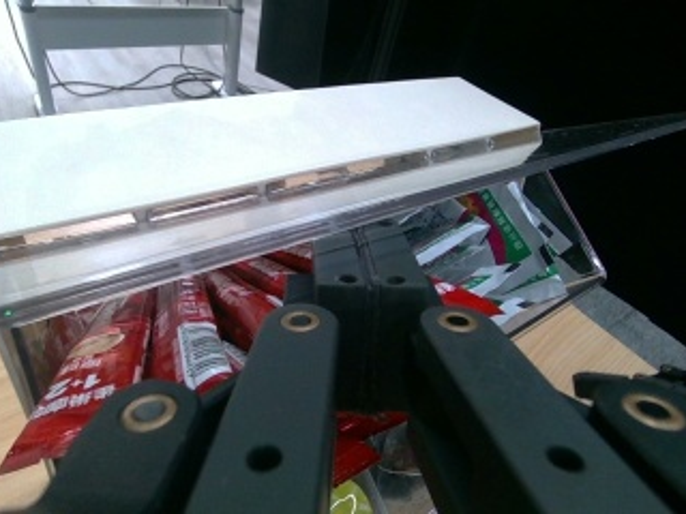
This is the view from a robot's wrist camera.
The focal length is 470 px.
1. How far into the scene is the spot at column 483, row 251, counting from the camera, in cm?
24.0 centimeters
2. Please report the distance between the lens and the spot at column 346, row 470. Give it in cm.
12.8 centimeters
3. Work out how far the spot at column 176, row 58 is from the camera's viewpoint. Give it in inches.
91.5 inches
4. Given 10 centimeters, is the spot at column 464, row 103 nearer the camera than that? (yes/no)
no
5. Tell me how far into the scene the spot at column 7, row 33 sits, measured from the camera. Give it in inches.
84.6 inches
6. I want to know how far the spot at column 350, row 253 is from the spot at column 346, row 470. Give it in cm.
6.4 centimeters
